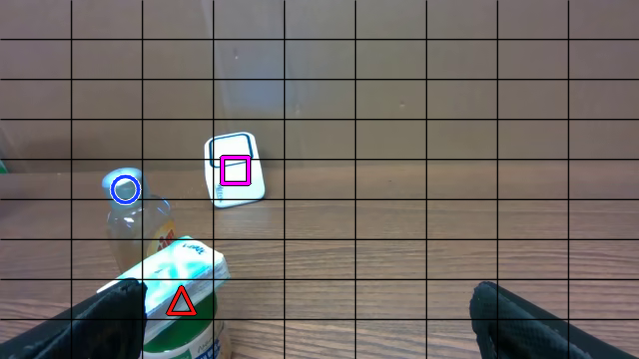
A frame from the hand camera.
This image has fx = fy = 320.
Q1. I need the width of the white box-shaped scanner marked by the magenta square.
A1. 3.5 inches

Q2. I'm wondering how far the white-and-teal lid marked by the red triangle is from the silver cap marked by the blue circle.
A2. 4.0 inches

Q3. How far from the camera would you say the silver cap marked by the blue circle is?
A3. 10.1 inches

